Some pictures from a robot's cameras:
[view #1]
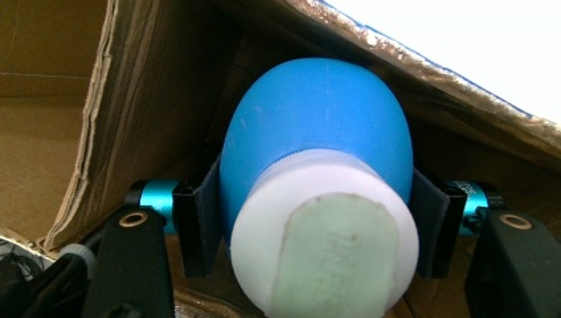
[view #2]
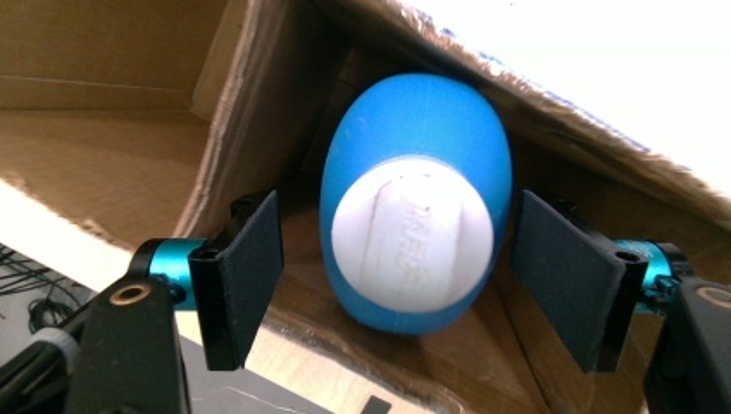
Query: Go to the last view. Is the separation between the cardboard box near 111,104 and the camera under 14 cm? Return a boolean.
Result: false
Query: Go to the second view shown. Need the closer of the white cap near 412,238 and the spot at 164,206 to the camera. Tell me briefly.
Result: The white cap near 412,238 is closest.
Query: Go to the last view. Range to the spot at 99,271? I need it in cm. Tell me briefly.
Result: It's about 35.4 cm away.
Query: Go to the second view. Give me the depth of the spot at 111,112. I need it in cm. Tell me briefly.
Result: It's roughly 20.7 cm from the lens.
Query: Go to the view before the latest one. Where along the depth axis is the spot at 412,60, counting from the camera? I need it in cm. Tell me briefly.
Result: 7.4 cm or so.
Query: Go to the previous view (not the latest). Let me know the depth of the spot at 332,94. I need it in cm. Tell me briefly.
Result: Depth: 7.8 cm.
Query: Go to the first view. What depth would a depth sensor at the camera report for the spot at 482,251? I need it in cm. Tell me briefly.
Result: The spot at 482,251 sits about 7.0 cm away.
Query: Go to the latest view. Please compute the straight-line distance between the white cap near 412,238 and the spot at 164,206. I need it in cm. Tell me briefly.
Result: About 11.0 cm apart.
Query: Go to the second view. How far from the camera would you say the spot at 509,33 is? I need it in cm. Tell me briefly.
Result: Maybe 23.5 cm.
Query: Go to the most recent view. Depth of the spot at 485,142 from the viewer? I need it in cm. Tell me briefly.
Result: Maybe 10.6 cm.
